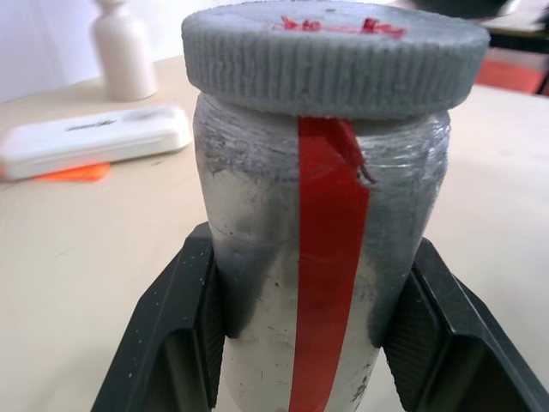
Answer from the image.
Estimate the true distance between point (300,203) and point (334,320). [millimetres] My estimate is 26 mm.
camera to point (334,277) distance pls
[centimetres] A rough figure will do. 6 cm, roughly.
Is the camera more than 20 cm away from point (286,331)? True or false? False
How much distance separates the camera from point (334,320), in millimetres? Approximately 65 mm.
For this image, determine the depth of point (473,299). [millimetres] Looks like 61 mm.
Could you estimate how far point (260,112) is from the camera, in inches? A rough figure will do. Around 2 in.
